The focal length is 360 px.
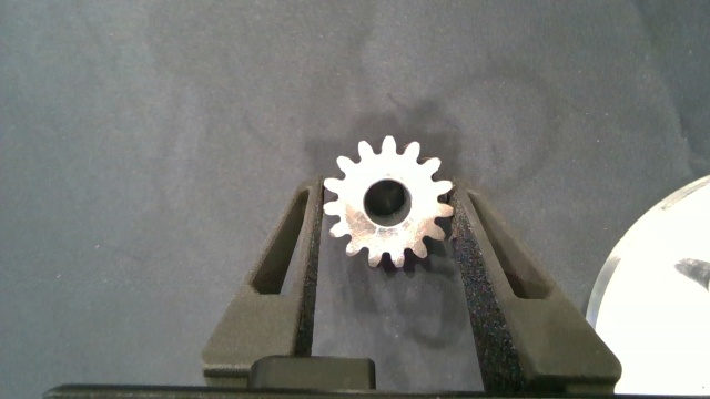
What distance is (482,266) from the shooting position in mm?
90

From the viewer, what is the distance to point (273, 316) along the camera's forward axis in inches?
2.81

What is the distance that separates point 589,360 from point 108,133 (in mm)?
178

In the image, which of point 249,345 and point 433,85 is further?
point 433,85

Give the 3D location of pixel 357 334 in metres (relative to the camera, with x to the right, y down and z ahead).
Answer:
(0.001, 0.059, 0.157)

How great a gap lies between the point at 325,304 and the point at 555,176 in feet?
0.356

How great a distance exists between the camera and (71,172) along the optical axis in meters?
0.152

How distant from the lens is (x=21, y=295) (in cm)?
16.1

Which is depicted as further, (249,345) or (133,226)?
(133,226)

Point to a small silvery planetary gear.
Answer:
(387,200)

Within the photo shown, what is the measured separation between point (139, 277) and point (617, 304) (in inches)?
7.90

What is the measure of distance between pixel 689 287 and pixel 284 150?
16.9 cm

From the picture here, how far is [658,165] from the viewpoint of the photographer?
0.142 m

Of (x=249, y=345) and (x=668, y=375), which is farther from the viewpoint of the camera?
(x=668, y=375)

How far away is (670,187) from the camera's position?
0.468 feet

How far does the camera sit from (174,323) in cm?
16.0

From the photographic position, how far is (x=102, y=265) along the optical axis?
157 mm

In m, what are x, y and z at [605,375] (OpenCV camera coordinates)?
(0.044, 0.031, 0.063)
